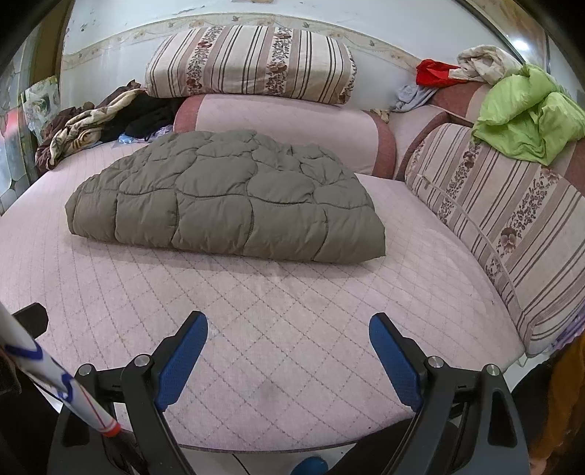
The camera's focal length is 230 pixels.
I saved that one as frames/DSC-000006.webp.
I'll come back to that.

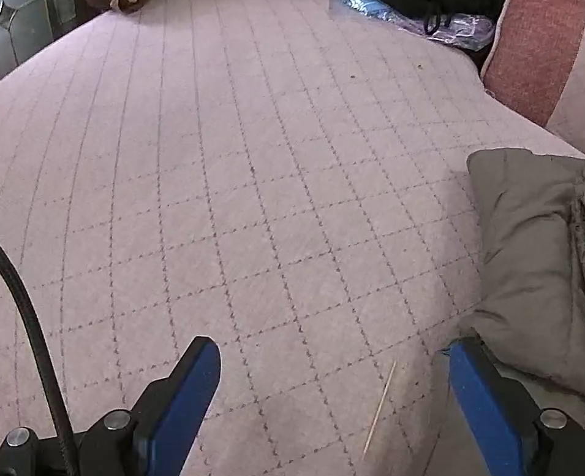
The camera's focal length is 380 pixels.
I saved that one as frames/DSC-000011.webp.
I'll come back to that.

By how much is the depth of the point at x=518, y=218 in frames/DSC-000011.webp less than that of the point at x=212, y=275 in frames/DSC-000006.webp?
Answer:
0.075 m.
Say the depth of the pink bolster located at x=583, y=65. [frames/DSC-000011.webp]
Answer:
0.347 m.
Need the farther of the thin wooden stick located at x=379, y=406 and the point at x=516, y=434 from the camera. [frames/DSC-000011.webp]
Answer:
The thin wooden stick located at x=379, y=406.
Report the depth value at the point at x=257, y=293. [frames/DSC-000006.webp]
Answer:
0.271 m.
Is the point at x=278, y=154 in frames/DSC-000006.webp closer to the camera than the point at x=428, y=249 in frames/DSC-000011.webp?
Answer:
No.
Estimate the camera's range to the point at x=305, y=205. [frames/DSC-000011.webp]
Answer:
0.256 m.
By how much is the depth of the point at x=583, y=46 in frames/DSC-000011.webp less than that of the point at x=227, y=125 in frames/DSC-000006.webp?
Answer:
0.304 m.
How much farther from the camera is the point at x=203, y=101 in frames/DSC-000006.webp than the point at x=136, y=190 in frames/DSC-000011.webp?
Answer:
0.382 m.
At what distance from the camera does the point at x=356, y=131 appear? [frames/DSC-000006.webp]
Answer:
0.709 m.
